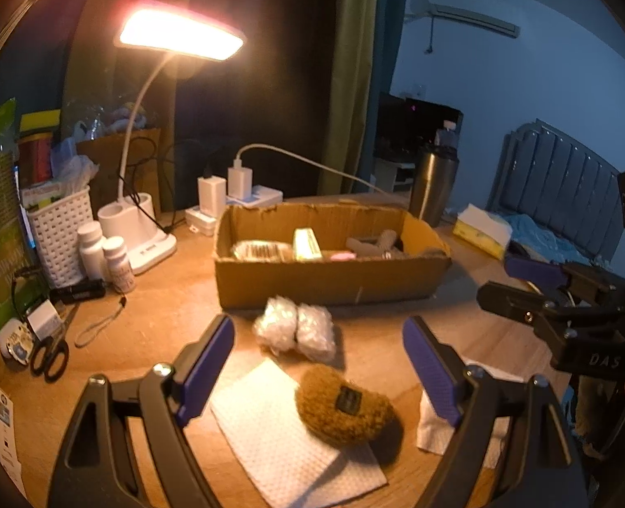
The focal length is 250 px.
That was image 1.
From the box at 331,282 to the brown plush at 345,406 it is 4.9 in.
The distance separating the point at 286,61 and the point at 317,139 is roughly 14.2 in.
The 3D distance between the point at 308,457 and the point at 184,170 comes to 27.1 in.
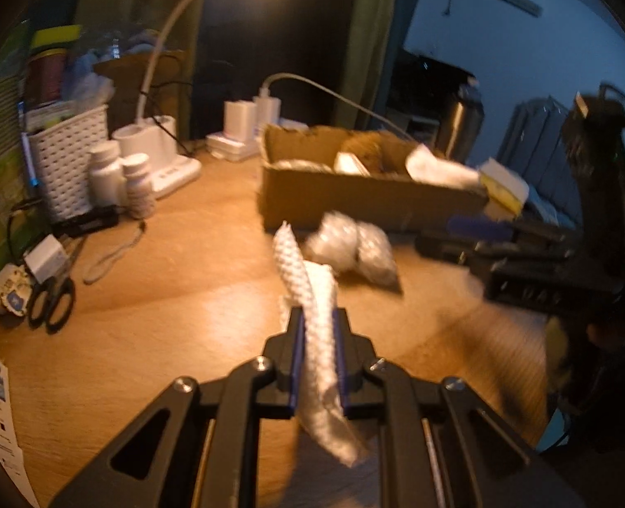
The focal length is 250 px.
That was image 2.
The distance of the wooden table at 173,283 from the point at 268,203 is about 4.0 in.
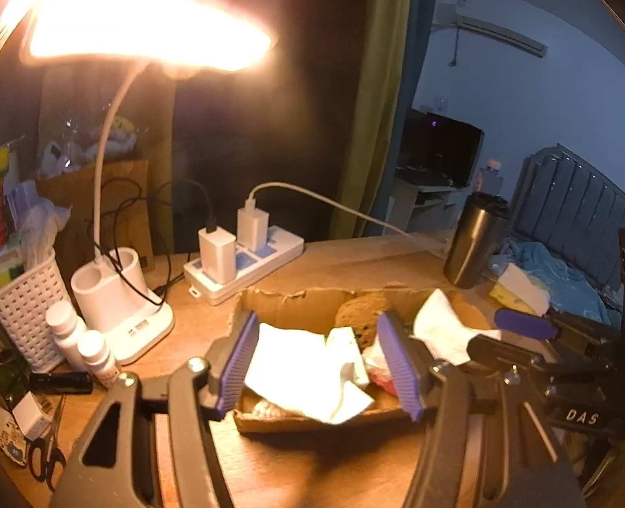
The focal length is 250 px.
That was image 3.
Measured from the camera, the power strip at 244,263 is 13.2 in away.
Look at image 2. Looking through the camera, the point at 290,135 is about 11.0 in away.
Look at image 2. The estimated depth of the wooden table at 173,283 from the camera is 6.7 in.
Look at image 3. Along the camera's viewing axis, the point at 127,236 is 10.6 in out.
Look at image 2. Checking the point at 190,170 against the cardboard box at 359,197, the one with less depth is the cardboard box at 359,197.
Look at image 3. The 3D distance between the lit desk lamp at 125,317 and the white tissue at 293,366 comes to 7.8 in.
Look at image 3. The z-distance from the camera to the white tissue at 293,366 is 7.1 in.
